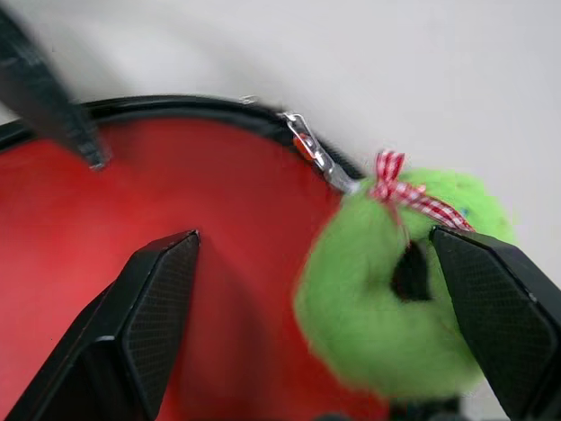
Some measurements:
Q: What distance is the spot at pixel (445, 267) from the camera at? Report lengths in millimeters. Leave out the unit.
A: 95
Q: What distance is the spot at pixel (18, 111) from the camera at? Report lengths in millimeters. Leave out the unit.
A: 98
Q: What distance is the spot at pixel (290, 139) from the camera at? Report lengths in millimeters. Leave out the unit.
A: 132
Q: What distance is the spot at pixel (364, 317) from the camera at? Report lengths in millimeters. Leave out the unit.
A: 89
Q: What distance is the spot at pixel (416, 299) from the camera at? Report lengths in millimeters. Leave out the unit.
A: 101
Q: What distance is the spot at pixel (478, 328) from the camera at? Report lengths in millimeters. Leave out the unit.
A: 80
